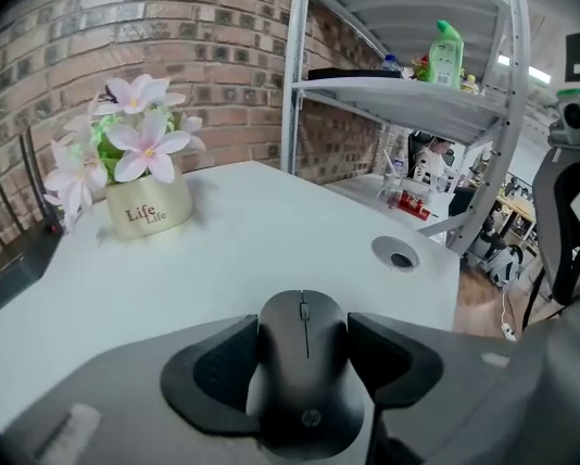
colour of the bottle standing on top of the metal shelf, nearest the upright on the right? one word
Green
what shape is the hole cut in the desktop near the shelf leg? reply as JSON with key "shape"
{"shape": "round"}
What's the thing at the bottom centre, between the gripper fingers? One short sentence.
It's an HP computer mouse.
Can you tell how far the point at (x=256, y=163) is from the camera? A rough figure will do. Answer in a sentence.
It's 494 mm away.
